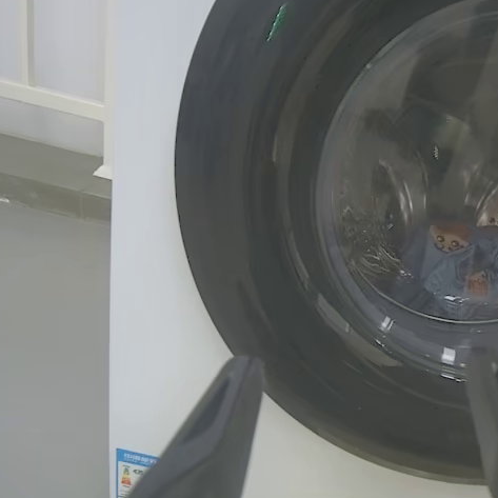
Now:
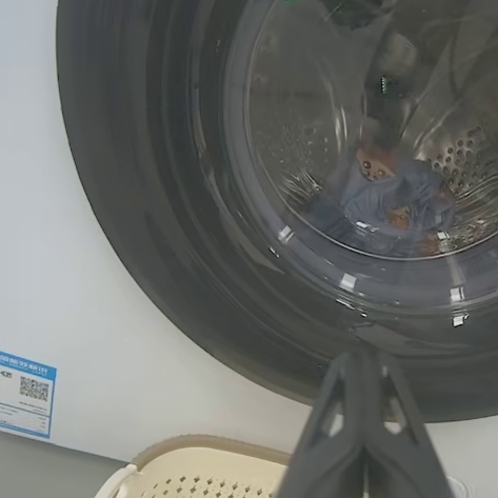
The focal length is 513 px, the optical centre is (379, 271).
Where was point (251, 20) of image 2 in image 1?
[330, 132]
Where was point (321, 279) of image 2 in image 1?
[423, 357]
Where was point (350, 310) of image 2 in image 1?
[454, 382]
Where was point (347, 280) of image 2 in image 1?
[448, 354]
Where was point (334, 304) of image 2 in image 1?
[439, 379]
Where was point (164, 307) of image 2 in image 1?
[278, 396]
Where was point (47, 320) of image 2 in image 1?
[171, 417]
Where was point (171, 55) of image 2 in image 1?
[267, 174]
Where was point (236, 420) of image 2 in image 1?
[348, 495]
